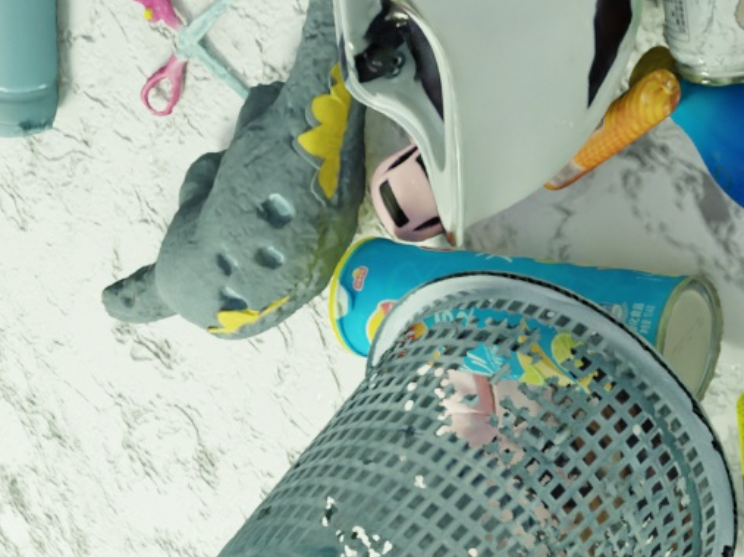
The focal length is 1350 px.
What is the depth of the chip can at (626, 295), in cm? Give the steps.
Edges: (326, 288), (721, 340)
Real size parallel to the image plane ≈ 21.4 cm
Size in pixels = √((721 − 326)² + (340 − 288)²) = 398 px
Depth = focal length × real size ÷ size in pixels = 1350 × 21.4 ÷ 398 = 72.6 cm
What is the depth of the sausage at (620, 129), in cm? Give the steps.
Edges: (550, 190), (677, 78)
Real size parallel to the image plane ≈ 8.2 cm
Size in pixels = √((677 − 550)² + (190 − 78)²) = 169 px
Depth = focal length × real size ÷ size in pixels = 1350 × 8.2 ÷ 169 = 65.5 cm
